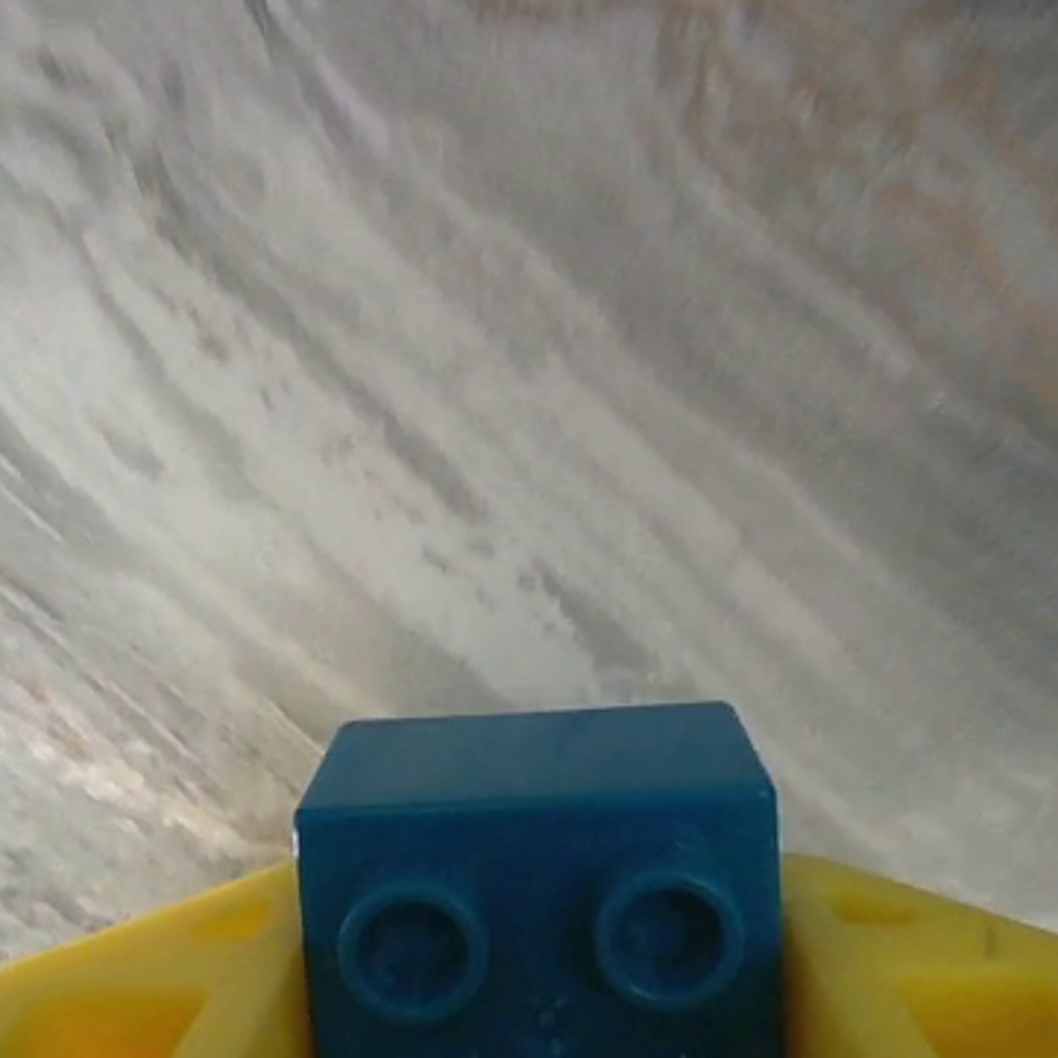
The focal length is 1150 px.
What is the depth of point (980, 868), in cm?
10.7
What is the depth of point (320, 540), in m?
0.105
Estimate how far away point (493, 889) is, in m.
0.076
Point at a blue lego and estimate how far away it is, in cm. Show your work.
Location: (537, 921)
Edge pixels: (305, 952), (782, 942)
Apparent size = √((782 − 305)² + (952 − 942)²) = 477 px
Physical size ≈ 3.2 cm
Depth = focal length × physical size / apparent size = 1150 × 3.2 / 477 = 7.7 cm
